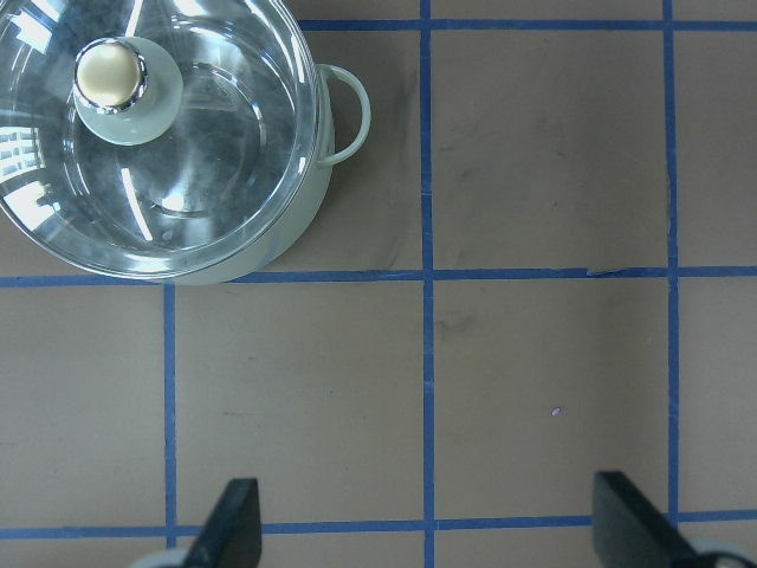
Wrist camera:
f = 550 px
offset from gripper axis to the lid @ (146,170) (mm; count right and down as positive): (-198, -122)
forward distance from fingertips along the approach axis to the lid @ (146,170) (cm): 28
